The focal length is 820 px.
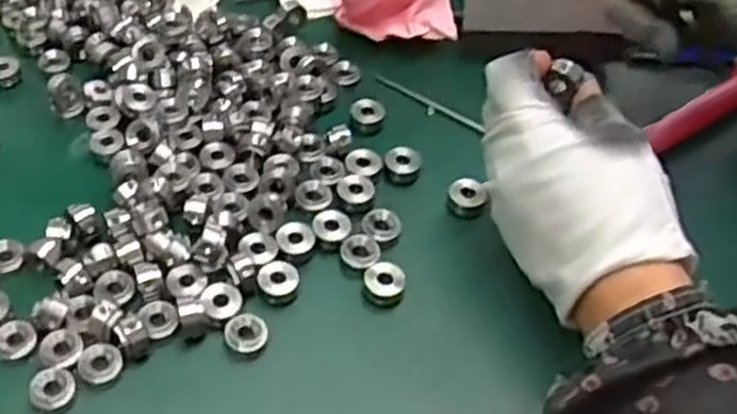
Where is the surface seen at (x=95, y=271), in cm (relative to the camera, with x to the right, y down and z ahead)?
(-13.2, 3.2, 38.1)

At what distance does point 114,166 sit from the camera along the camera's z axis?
42.3 cm

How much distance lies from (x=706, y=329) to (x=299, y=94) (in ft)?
0.808

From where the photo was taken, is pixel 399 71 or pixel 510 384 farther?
pixel 399 71

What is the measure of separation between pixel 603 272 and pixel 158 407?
195 mm

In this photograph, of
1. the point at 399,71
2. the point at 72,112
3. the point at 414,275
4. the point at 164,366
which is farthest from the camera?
the point at 399,71

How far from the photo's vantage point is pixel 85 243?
396 mm

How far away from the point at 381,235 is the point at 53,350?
16.8 centimetres

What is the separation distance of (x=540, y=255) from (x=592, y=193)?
0.124 feet

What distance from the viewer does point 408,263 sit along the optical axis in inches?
16.38

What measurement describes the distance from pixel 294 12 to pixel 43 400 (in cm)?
29.6

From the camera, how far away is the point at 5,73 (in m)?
0.468

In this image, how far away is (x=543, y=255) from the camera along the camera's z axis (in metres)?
0.361

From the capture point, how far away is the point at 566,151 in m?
0.349

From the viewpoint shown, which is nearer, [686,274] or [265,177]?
[686,274]

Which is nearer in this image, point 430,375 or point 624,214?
point 624,214

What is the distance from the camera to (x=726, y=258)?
1.800ft

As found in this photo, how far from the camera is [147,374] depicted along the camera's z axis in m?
0.361

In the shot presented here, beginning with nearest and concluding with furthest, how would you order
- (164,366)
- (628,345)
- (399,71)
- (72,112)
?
(628,345)
(164,366)
(72,112)
(399,71)

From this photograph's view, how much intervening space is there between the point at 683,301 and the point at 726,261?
0.806ft

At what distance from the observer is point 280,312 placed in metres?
0.388

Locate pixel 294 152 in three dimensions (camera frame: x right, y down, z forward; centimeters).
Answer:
(-4.1, -3.0, 44.6)

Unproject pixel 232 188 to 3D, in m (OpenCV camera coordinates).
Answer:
(-0.072, -0.010, 0.429)
